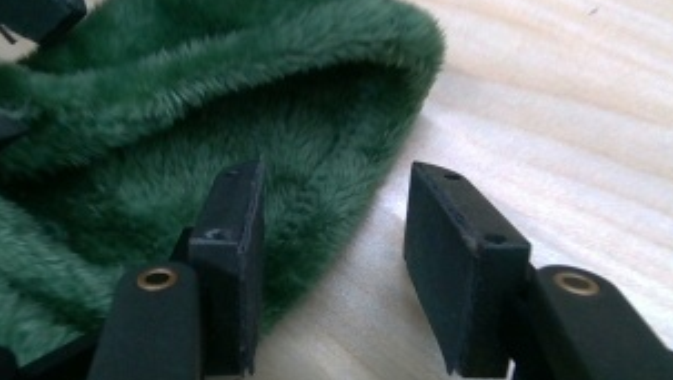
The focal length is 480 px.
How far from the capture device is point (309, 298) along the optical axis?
0.118 meters

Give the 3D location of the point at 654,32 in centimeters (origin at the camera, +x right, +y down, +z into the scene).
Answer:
(8.8, -4.4, 14.1)

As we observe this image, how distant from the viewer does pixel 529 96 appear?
0.135 m

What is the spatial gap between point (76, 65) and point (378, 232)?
87 millimetres

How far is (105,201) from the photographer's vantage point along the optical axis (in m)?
0.091

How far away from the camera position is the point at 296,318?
11.6cm

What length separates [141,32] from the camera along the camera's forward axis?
0.111m

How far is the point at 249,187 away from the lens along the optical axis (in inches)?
3.03

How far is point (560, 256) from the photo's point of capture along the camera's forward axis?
0.120 metres

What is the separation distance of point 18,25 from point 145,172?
5.4 centimetres

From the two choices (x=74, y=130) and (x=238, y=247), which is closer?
(x=238, y=247)

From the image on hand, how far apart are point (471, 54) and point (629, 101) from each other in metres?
0.042

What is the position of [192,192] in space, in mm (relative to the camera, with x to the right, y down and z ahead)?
(-29, 0, 93)

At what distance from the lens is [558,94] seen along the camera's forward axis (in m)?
0.135

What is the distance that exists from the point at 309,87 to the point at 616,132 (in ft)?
0.262

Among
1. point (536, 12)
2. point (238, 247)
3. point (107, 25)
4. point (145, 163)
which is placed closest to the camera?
point (238, 247)

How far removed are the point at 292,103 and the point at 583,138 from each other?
7.6cm

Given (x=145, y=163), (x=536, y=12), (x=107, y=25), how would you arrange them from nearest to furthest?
(x=145, y=163), (x=107, y=25), (x=536, y=12)

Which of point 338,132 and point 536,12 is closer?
point 338,132

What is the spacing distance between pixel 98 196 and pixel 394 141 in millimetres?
70

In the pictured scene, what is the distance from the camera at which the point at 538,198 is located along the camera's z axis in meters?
0.125

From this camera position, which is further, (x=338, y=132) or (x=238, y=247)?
(x=338, y=132)

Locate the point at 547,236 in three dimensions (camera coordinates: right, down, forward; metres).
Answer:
(0.050, 0.011, 0.122)
